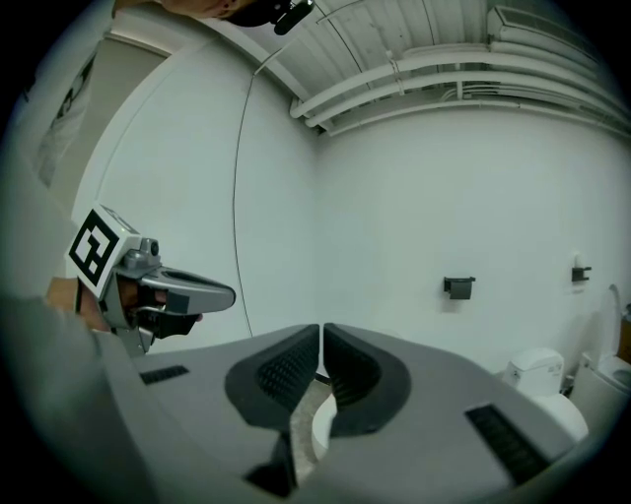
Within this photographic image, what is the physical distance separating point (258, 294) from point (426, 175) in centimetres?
138.5

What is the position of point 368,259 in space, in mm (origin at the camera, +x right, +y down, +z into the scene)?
(362, 64, 1070)

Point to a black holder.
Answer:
(458,286)

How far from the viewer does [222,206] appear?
2.198ft

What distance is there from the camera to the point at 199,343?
1.718ft

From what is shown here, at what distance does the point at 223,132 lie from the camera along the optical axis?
62.4 centimetres

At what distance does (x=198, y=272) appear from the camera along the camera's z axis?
569mm

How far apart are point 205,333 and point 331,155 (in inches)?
66.87

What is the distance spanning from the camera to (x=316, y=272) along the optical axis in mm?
1311

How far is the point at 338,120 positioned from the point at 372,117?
432 mm

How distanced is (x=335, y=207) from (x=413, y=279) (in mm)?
836

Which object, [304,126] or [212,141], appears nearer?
[212,141]

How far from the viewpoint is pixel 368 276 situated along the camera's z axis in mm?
1060

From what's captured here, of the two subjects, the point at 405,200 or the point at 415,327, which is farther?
the point at 405,200

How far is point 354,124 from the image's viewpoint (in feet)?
3.76

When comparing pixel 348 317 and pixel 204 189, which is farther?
pixel 348 317

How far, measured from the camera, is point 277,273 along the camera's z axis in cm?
97.4

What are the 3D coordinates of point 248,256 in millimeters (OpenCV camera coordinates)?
(-401, 32, 802)
